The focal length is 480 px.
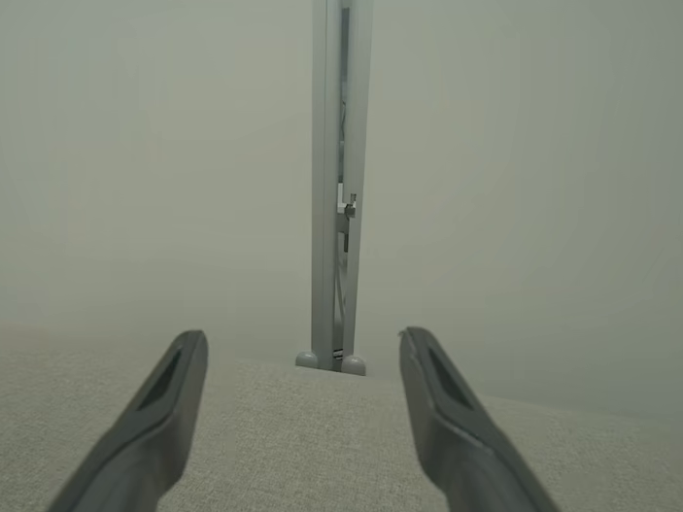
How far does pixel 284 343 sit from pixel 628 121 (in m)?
0.56

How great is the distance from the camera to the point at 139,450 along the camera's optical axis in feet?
0.23

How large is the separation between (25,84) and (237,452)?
73.8 cm

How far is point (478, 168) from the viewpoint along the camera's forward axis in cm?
63.9

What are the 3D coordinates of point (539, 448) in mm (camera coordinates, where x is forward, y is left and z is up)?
(371, -148, -145)

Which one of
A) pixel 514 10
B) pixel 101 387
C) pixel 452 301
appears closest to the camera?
pixel 101 387

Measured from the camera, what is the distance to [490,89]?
610 mm

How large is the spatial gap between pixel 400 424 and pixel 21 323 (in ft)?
2.82

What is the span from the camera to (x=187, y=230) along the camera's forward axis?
2.488ft

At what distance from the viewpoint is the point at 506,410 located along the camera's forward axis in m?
0.43

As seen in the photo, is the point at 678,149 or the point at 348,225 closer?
the point at 678,149

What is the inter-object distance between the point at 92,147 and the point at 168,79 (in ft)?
0.60

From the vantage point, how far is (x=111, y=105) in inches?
28.36

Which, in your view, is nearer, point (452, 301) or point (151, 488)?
point (151, 488)

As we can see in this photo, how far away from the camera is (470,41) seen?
0.60 metres

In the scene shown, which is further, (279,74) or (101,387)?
(279,74)

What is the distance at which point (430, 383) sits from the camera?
88 mm

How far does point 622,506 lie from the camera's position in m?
0.31

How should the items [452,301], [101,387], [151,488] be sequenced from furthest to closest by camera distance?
[452,301] > [101,387] > [151,488]

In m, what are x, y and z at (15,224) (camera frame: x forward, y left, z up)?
(0.833, 0.607, 0.058)

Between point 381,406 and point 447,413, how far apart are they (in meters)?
0.35

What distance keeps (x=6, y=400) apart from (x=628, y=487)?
478 millimetres

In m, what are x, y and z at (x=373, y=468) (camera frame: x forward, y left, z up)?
(0.326, -0.021, -0.145)
